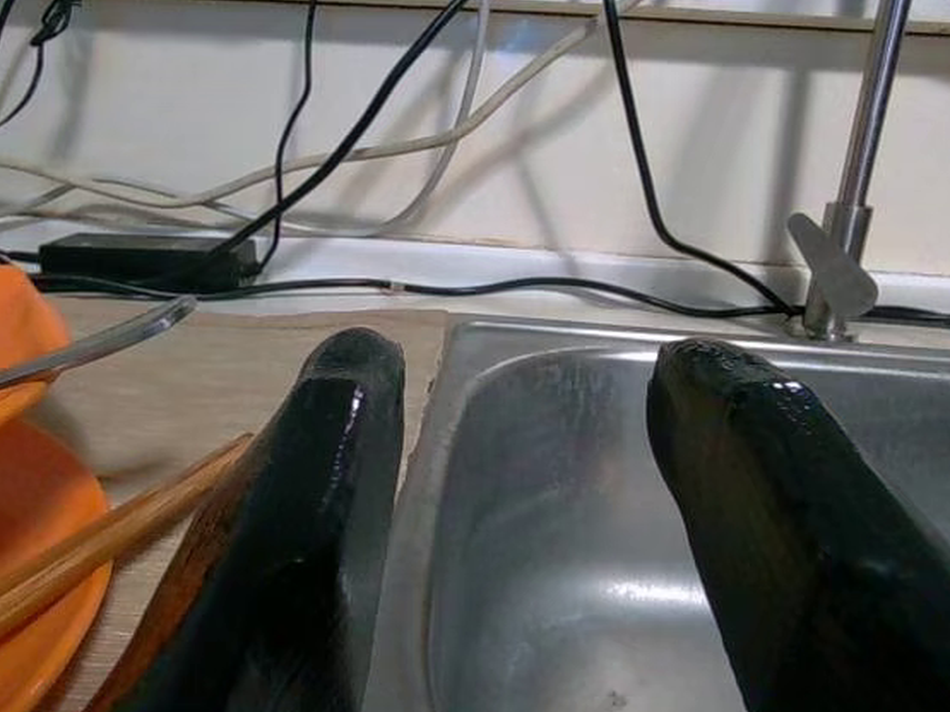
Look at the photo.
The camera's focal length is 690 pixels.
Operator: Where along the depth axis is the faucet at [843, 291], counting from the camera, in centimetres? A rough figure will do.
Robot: 41
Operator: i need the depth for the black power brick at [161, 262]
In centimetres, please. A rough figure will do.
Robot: 46
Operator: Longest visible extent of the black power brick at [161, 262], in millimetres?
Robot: 142
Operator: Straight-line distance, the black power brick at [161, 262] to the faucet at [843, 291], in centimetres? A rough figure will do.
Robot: 44
